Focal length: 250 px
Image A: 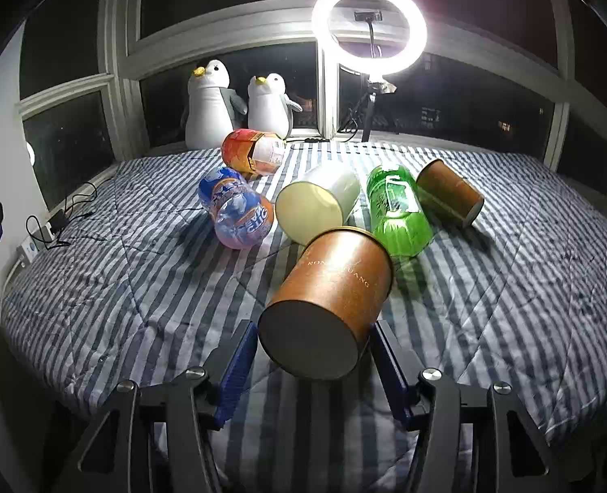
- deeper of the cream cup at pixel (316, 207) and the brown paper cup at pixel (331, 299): cream cup
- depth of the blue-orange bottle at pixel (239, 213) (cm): 24.8
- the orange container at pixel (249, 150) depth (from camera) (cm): 39.8
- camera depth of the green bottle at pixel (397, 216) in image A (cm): 22.4
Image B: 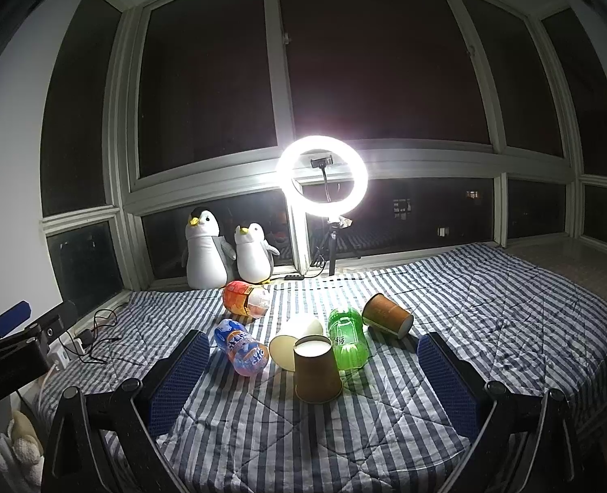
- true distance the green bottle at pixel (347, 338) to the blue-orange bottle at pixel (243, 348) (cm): 16.9
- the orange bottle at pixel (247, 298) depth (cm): 56.5
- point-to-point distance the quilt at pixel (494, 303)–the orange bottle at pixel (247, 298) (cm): 59.5
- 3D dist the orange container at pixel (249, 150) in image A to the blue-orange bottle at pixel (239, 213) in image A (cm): 20.0
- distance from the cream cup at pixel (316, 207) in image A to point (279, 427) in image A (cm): 19.1
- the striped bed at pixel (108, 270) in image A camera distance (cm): 25.5
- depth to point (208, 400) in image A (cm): 6.8
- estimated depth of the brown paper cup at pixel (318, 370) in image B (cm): 30.2
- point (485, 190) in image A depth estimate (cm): 39.2
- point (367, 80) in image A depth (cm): 54.1
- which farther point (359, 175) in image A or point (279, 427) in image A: point (359, 175) in image A
